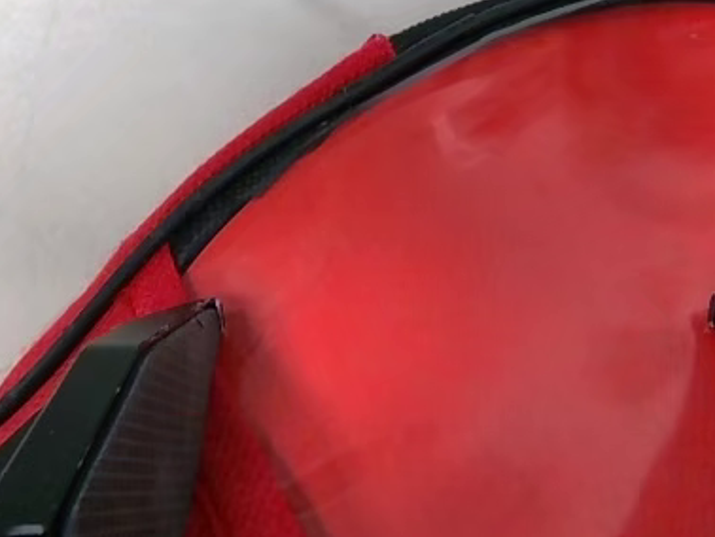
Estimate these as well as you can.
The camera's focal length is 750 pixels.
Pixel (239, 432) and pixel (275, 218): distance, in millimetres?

31 millimetres.

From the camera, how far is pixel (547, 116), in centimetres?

11.3 centimetres.

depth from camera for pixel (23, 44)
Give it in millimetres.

139 millimetres.

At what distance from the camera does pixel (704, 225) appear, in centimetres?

10.6 centimetres.

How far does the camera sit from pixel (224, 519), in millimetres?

90 millimetres.

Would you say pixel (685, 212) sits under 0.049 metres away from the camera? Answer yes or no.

No.

